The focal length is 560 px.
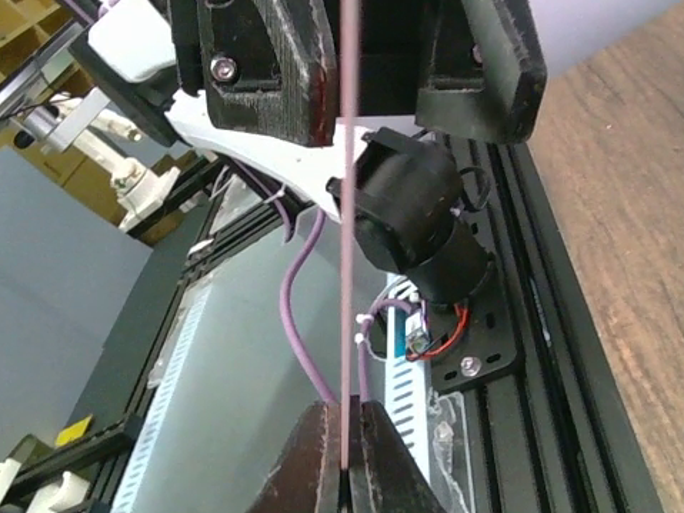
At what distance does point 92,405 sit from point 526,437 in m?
3.334

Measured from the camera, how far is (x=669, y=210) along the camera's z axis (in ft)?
1.279

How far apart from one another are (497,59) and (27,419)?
357.1 cm

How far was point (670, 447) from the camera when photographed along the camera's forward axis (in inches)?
11.67

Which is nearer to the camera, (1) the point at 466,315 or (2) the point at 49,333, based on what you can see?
(1) the point at 466,315

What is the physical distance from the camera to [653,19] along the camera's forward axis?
1.787 feet

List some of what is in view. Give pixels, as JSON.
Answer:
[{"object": "card", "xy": [347, 175]}]

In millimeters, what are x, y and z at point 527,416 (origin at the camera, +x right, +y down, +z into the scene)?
(120, 103, 365)

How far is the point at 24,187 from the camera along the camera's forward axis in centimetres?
356.6

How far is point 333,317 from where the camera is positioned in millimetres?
579

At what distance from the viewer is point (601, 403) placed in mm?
336

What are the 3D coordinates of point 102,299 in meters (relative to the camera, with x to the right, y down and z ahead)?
(-1.591, 0.282, 3.678)

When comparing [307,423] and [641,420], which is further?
[641,420]

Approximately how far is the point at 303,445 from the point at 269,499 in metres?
0.014

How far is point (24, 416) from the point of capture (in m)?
3.059

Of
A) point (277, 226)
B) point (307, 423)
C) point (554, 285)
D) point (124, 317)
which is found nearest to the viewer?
point (307, 423)

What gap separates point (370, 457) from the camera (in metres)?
0.074

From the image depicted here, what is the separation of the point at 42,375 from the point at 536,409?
3460mm
